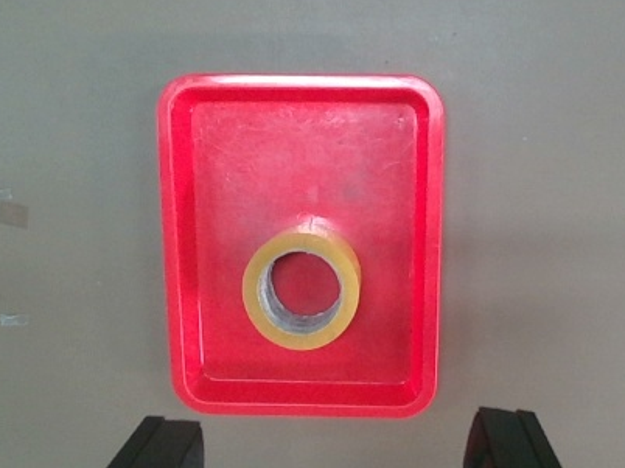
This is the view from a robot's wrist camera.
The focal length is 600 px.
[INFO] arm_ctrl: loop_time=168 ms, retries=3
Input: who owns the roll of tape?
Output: Can't tell from the photo.
Input: Which is the more faraway one, the point at (493, 224) or the point at (115, 439)?
Output: The point at (115, 439)
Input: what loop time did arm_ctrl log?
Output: It logged a loop time of 168 ms.
Input: What's the camera depth reading for the red tray seen at (188, 247)?
Output: 24.1 inches
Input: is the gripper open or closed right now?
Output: The gripper is open, with its two dark fingers well apart.
Input: What is the depth value of the point at (543, 400)?
Output: 23.8 inches
Input: In the actual world, the point at (493, 224) is how far from the red tray seen at (188, 247)?
Output: 11.9 inches
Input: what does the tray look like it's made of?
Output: It looks like it's made of plastic.
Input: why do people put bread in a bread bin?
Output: It helps keep the bread from drying out too quickly.
